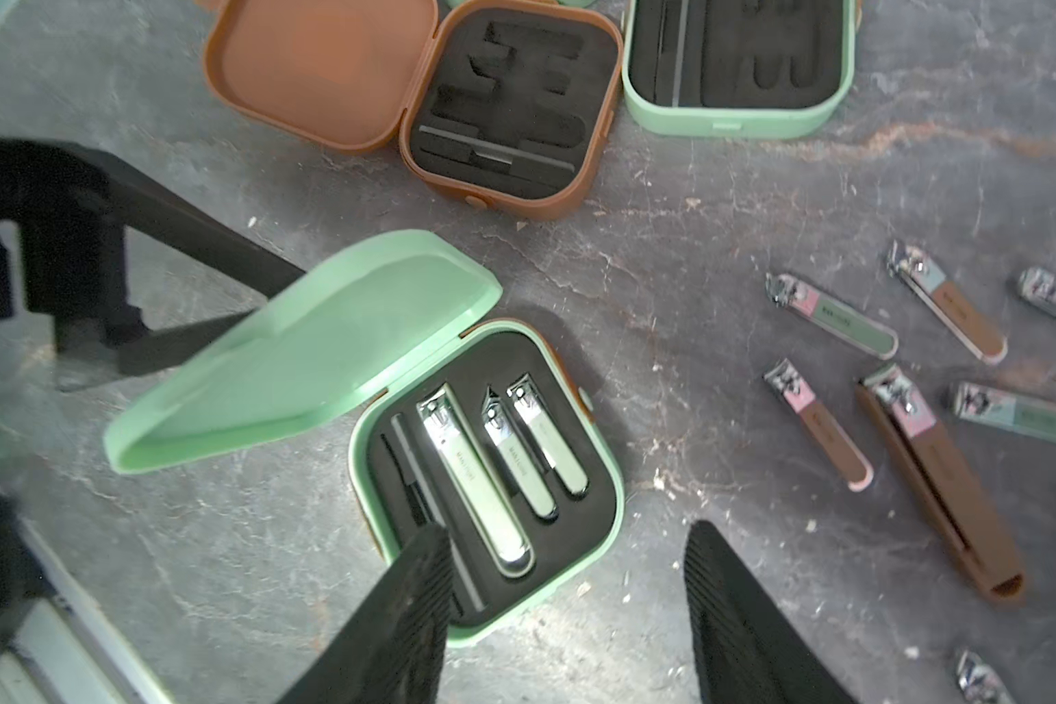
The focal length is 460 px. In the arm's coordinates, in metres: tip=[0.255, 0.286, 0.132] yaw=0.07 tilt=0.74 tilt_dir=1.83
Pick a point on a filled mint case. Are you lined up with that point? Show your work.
Filled mint case: pixel (616, 511)
Where the gripper would land if lowered straight down: (615, 492)
Error right in the picture ≈ 0.001 m
Error up in the picture ≈ -0.007 m
Picture right, in the arm's axes = (cos(yaw), sin(yaw)) = (cos(0.07), sin(0.07)) = (0.998, 0.070)
Picture up, in the arm's axes = (-sin(yaw), cos(yaw)) = (-0.070, 0.998)
Move = error right · picture right + error up · picture up = 0.001 · (0.998, 0.070) + (-0.007) · (-0.070, 0.998) = (0.001, -0.007) m
Goal = tip + move = (0.255, 0.286) + (0.001, -0.007) = (0.256, 0.279) m
Length of the move = √(0.001² + (-0.007)²) = 0.007 m
Lined up (within 0.02 m)? 0.007 < 0.02, so yes
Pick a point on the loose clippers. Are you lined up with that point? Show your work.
Loose clippers: pixel (935, 470)
Where the gripper would land if lowered straight down: (615, 492)
Error right in the picture ≈ 0.127 m
Error up in the picture ≈ 0.013 m
Picture right, in the arm's axes = (cos(yaw), sin(yaw)) = (cos(0.07), sin(0.07)) = (0.998, 0.070)
Picture up, in the arm's axes = (-sin(yaw), cos(yaw)) = (-0.070, 0.998)
Move = error right · picture right + error up · picture up = 0.127 · (0.998, 0.070) + 0.013 · (-0.070, 0.998) = (0.126, 0.022) m
Goal = tip + move = (0.255, 0.286) + (0.126, 0.022) = (0.381, 0.308) m
Length of the move = √(0.126² + 0.022²) = 0.128 m
Lined up (within 0.02 m)? 0.128 ≥ 0.02, so no
